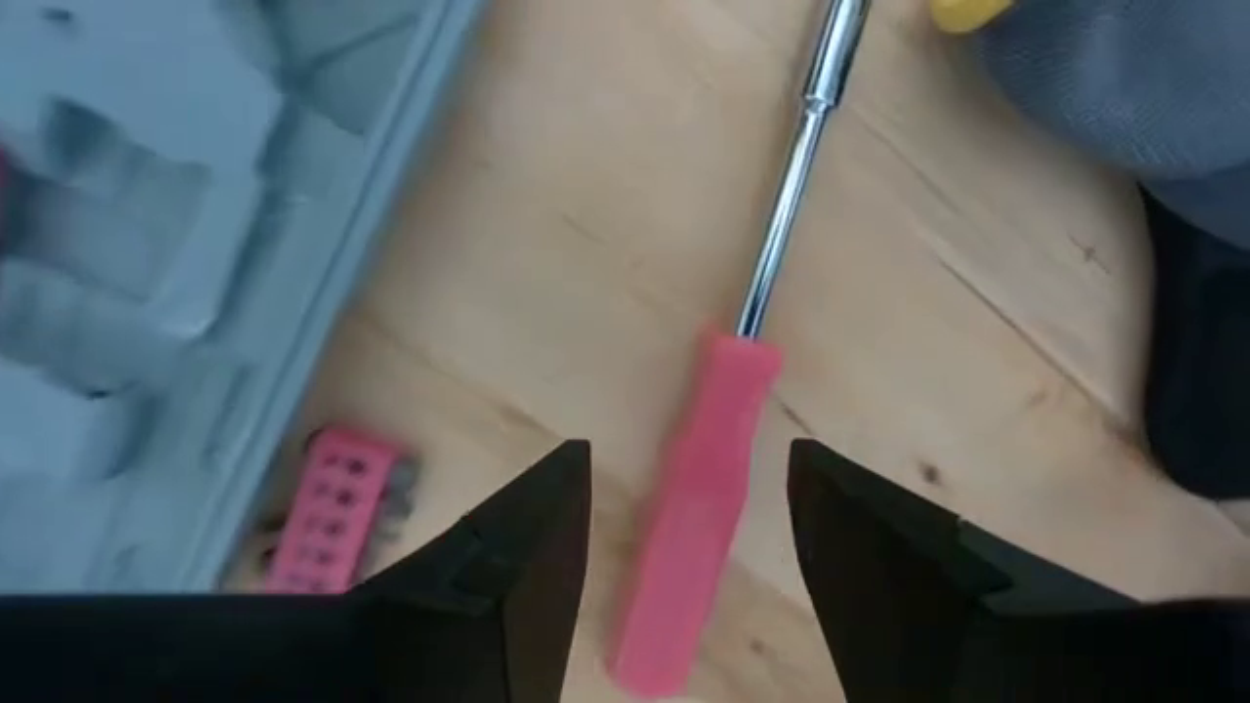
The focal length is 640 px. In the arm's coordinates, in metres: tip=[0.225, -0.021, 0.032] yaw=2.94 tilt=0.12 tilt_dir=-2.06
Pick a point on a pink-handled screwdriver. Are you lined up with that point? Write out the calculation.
Pink-handled screwdriver: at (700, 496)
Where the gripper would land: (667, 393)
Error right in the picture ≈ 0.007 m
Error up in the picture ≈ -0.024 m
Picture right, in the arm's axes = (cos(yaw), sin(yaw)) = (cos(2.94), sin(2.94)) = (-0.980, 0.200)
Picture up, in the arm's axes = (-sin(yaw), cos(yaw)) = (-0.200, -0.980)
Move = error right × picture right + error up × picture up = 0.007 × (-0.980, 0.200) + (-0.024) × (-0.200, -0.980) = (-0.002, 0.025) m
Target = tip + move = (0.225, -0.021) + (-0.002, 0.025) = (0.223, 0.004) m
Distance to move = √((-0.002)² + 0.025²) = 0.025 m
Lined up (within 0.02 m)? 0.025 ≥ 0.02, so no
